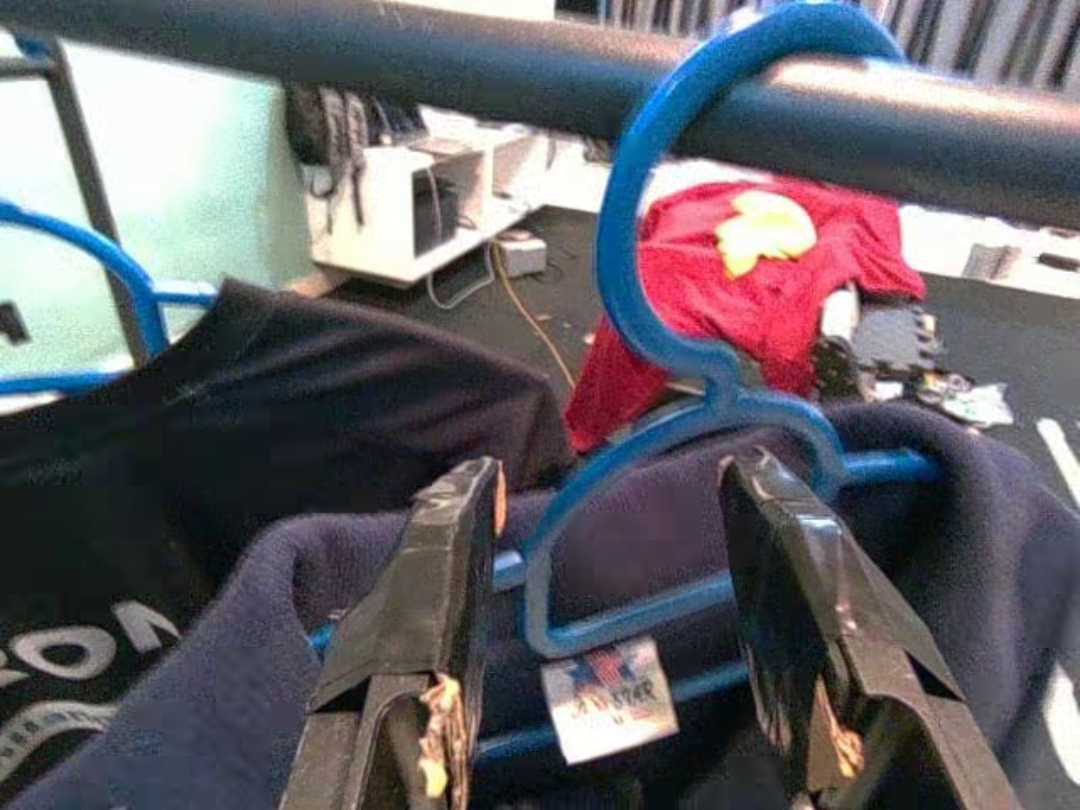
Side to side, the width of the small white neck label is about 0.033 metres.
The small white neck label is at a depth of 0.185 metres.
